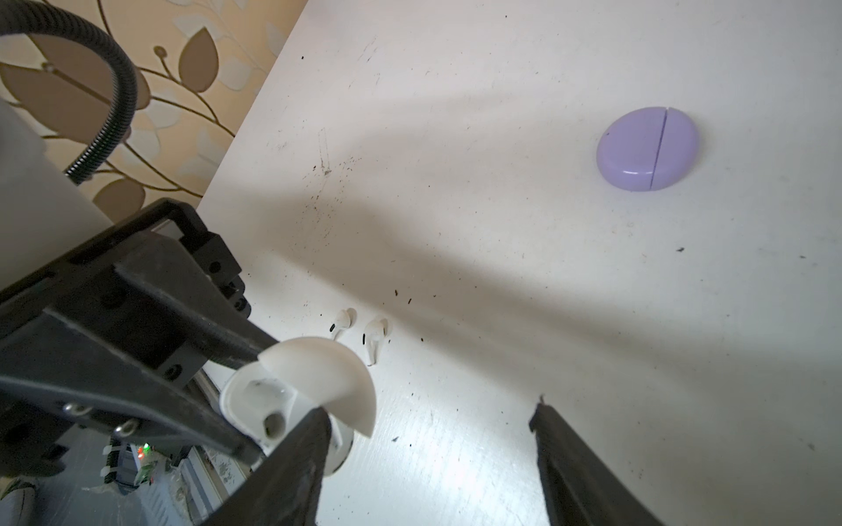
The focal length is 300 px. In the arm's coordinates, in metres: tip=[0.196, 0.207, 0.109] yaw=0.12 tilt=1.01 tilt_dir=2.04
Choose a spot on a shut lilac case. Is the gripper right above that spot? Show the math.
Shut lilac case: at (647, 148)
Where the gripper would land: (511, 414)
Error right in the picture ~ 0.101 m
Error up in the picture ~ 0.127 m
Picture right, in the arm's axes = (cos(yaw), sin(yaw)) = (cos(0.12), sin(0.12)) = (0.993, 0.120)
Picture up, in the arm's axes = (-sin(yaw), cos(yaw)) = (-0.120, 0.993)
Move = error right * picture right + error up * picture up = 0.101 * (0.993, 0.120) + 0.127 * (-0.120, 0.993) = (0.085, 0.138) m
Target = tip + move = (0.196, 0.207) + (0.085, 0.138) = (0.281, 0.345) m
Length of the move = sqrt(0.085**2 + 0.138**2) = 0.162 m
Lined up (within 0.02 m)? 0.162 >= 0.02, so no
